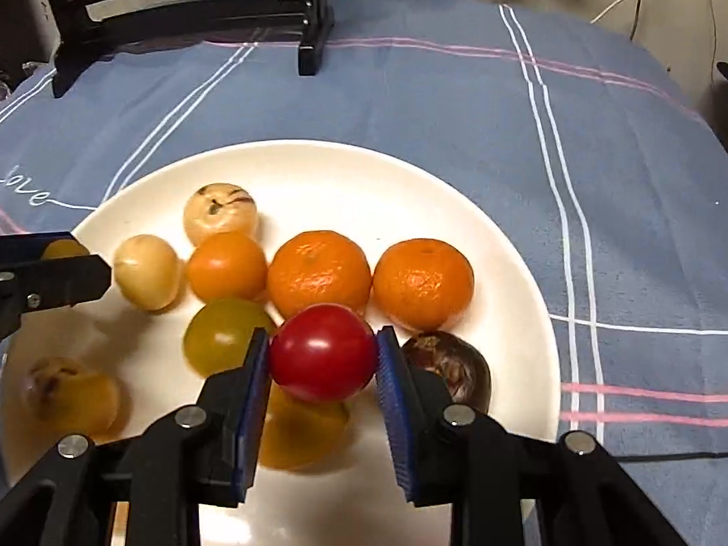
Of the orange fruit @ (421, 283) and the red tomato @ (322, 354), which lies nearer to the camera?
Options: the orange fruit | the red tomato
the red tomato
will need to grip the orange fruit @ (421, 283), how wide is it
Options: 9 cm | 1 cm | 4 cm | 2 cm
4 cm
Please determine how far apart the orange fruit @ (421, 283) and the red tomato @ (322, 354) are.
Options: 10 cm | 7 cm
7 cm
